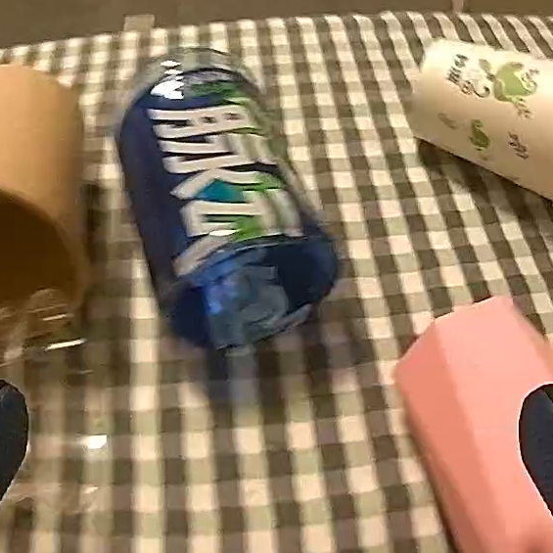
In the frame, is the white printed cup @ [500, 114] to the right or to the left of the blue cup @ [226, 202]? right
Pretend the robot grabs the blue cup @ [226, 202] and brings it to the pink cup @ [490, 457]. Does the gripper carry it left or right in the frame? right
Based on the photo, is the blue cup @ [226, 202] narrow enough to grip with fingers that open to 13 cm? Yes
